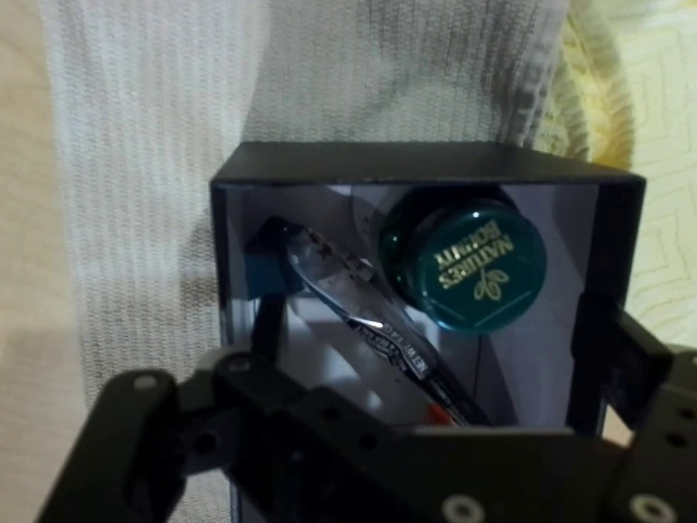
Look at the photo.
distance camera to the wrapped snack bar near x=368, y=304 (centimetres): 22.2
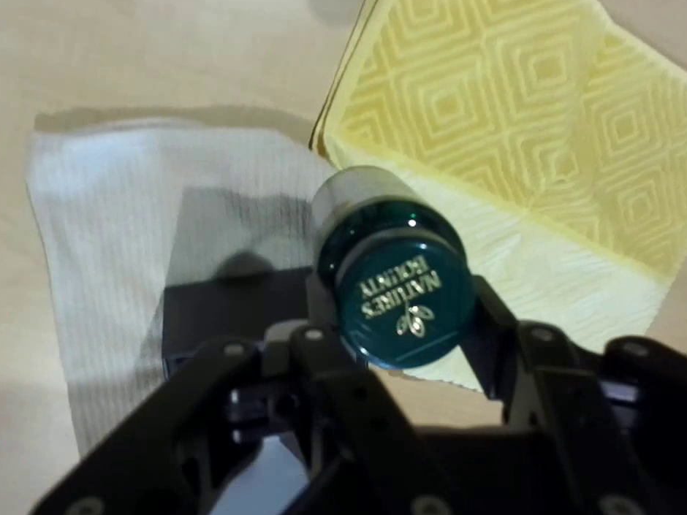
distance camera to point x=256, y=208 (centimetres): 38.9
